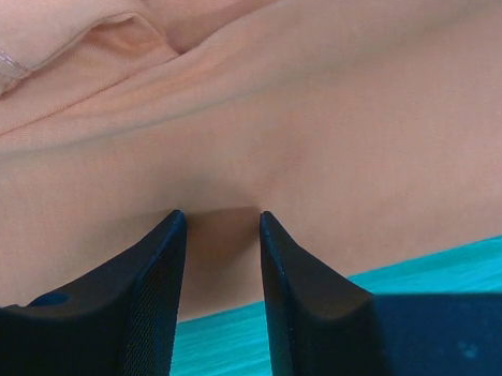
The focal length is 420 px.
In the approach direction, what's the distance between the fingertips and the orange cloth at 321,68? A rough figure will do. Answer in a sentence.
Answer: The forward offset of the orange cloth at 321,68 from the gripper's fingertips along the tool axis is 4 cm.
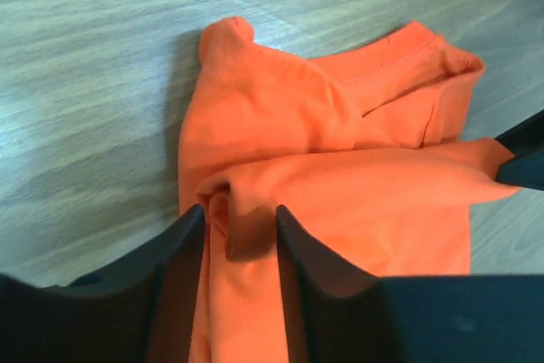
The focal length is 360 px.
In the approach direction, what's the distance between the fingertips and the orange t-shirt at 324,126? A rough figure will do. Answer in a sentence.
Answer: The forward offset of the orange t-shirt at 324,126 from the gripper's fingertips along the tool axis is 6 cm.
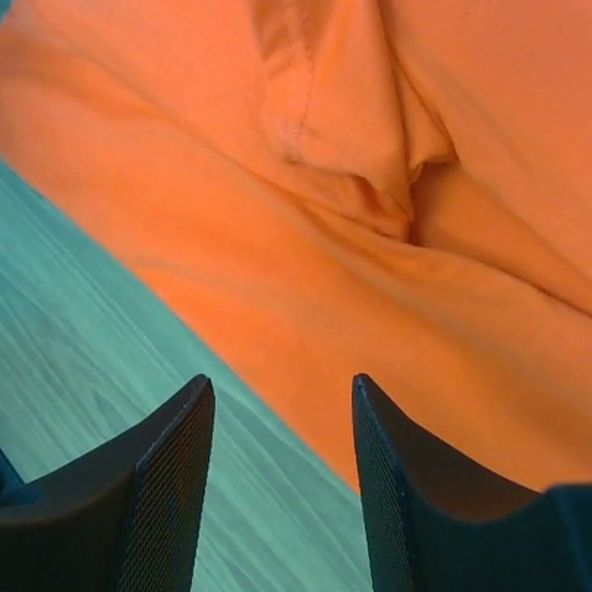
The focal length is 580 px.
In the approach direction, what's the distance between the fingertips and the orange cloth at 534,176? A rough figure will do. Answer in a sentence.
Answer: The forward offset of the orange cloth at 534,176 from the gripper's fingertips along the tool axis is 6 cm.
